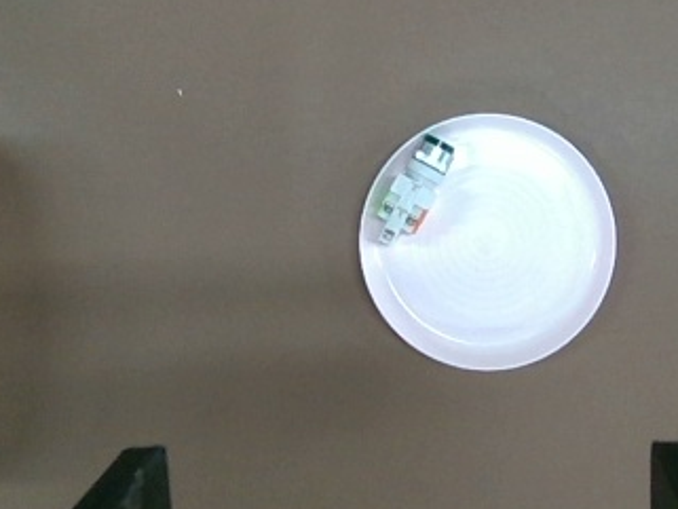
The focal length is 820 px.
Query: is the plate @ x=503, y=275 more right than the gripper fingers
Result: Yes
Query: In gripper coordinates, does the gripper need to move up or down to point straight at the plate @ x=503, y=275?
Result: down
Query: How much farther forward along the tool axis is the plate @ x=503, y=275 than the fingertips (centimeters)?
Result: 42.9
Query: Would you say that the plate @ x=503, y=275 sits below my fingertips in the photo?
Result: No
